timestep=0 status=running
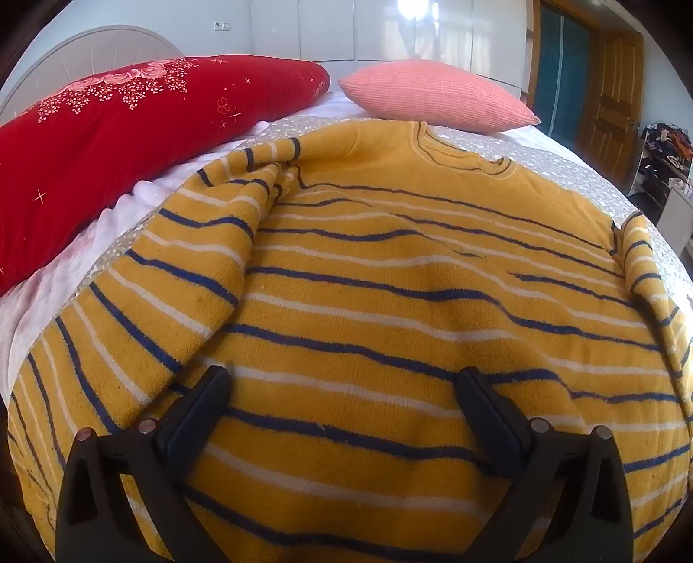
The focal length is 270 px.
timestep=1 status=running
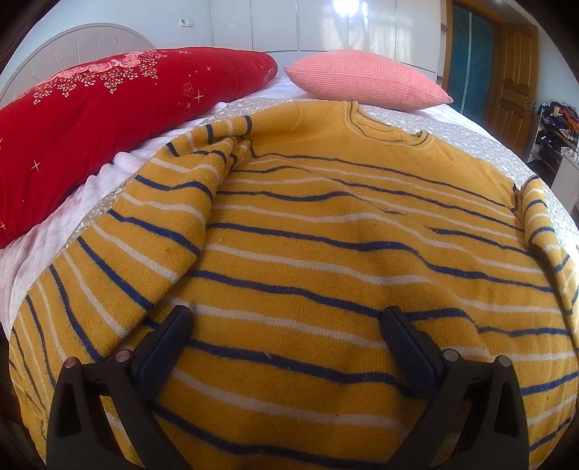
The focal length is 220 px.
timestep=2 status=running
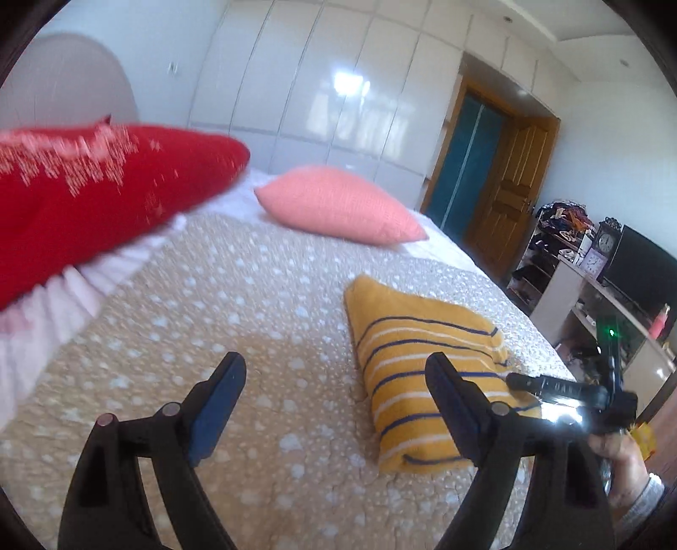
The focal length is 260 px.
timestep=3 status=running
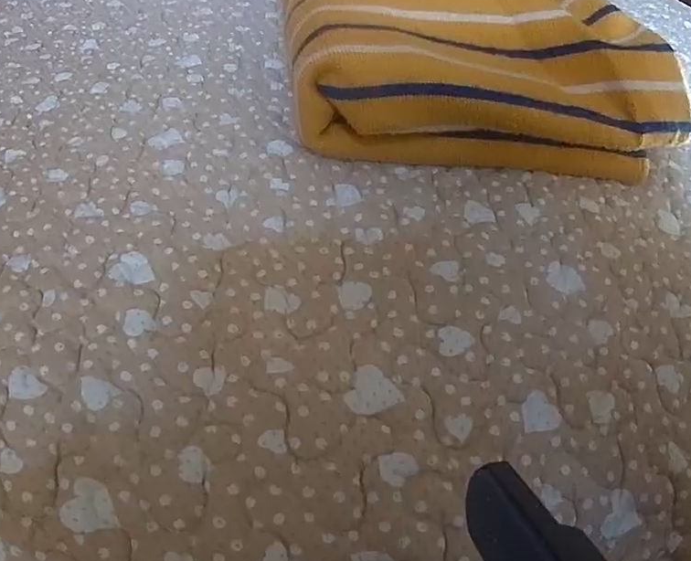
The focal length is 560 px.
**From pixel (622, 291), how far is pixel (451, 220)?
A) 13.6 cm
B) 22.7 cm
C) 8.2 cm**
C)

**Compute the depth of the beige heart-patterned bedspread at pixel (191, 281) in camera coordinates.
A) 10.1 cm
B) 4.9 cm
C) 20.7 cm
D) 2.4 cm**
C)

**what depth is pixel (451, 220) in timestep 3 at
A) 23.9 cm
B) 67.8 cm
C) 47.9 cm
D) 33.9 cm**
A)

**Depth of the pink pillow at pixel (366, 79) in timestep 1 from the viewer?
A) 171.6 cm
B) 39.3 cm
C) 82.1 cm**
B)

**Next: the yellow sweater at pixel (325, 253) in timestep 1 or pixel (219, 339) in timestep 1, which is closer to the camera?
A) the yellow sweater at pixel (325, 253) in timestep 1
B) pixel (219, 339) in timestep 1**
B)

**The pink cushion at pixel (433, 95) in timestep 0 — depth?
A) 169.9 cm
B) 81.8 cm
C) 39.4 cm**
C)

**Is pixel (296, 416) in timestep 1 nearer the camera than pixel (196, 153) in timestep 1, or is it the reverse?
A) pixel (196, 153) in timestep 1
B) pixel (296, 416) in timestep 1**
B)

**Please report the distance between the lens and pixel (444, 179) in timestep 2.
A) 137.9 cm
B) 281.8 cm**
B)

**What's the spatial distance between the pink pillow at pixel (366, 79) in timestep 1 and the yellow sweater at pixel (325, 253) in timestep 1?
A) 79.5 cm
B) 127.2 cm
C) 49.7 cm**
C)

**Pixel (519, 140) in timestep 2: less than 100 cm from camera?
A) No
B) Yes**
A)

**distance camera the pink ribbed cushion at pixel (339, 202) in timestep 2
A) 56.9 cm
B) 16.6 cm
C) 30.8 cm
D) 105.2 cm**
A)

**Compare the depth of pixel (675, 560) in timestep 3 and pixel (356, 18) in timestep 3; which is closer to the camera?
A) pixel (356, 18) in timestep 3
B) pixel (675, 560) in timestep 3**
B)

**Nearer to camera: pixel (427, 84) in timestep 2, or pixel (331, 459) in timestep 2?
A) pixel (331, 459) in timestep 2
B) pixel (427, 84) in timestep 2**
A)

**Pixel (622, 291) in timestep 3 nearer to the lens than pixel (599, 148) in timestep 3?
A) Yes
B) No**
A)

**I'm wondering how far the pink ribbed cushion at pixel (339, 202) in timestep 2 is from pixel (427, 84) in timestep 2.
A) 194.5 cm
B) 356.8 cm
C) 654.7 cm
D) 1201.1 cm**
A)

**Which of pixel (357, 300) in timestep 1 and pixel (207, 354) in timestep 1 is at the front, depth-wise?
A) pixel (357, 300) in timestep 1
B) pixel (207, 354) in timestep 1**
B)

